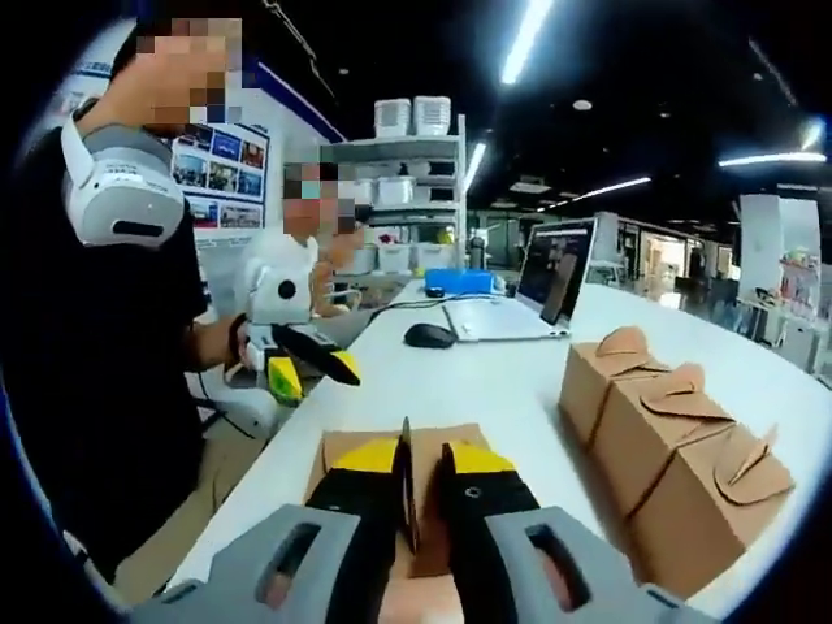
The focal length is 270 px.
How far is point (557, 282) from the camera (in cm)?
59.1
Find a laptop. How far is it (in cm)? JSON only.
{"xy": [528, 294], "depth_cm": 75.6}
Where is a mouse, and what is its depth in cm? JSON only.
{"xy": [429, 336], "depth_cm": 50.8}
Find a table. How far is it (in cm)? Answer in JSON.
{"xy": [521, 376], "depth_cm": 38.5}
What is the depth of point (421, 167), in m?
3.368
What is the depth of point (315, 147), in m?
2.538
